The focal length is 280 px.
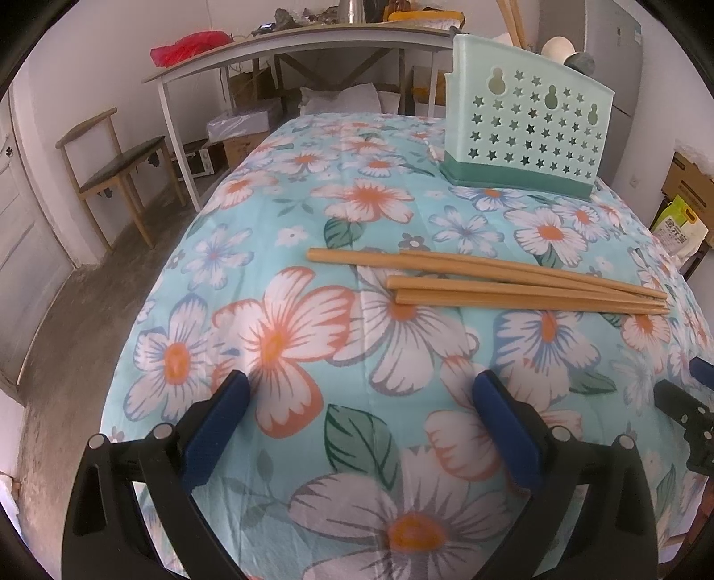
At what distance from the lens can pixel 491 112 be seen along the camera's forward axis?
0.17 metres

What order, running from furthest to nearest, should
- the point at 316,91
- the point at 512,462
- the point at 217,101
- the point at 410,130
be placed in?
the point at 217,101 > the point at 316,91 > the point at 410,130 > the point at 512,462

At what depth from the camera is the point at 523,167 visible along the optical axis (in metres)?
0.20

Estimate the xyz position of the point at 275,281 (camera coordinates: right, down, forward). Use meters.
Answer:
(-0.040, -0.009, 0.129)

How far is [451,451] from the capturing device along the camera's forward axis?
0.08m

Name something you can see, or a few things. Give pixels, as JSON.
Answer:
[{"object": "white-framed side table", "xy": [285, 43]}, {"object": "pale door", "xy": [22, 232]}, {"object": "wooden chair", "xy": [116, 157]}, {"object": "red bag", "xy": [187, 45]}]

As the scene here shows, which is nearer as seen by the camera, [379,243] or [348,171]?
[379,243]

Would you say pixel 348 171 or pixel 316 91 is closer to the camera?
pixel 348 171

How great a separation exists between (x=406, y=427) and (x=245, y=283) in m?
0.10

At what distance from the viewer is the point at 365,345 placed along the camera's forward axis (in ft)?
0.35

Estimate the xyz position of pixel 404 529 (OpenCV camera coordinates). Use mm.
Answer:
(14, 70, 61)

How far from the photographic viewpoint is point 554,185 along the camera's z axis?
206 mm

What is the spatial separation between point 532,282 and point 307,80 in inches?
76.79

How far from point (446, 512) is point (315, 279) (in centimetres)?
11.1

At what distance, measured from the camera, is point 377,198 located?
0.607ft

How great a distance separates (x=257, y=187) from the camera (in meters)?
0.19

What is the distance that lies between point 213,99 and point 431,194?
90.57 inches

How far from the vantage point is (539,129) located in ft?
0.56
